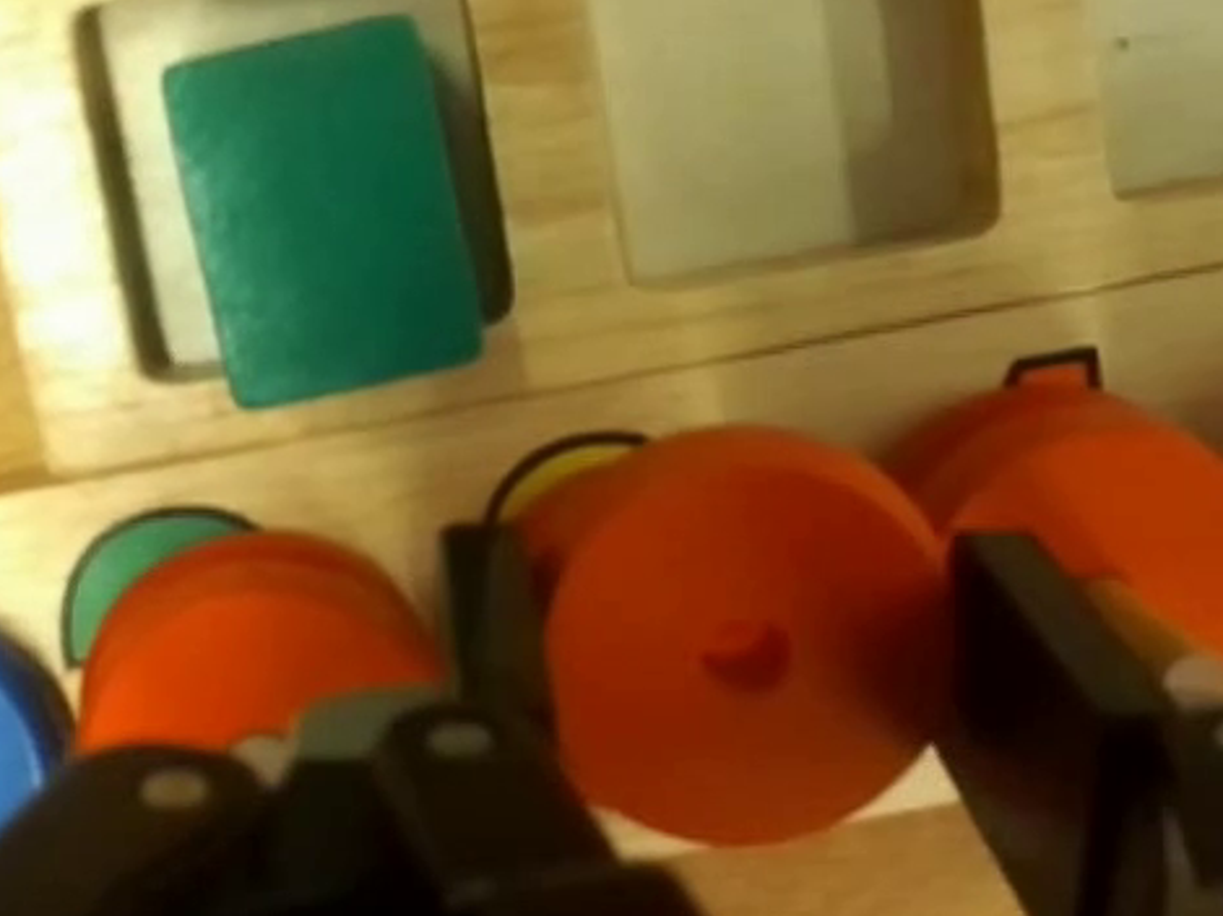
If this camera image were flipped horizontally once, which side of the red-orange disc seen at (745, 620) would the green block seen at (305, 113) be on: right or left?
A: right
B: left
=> A
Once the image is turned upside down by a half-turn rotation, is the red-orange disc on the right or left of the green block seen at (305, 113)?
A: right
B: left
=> B
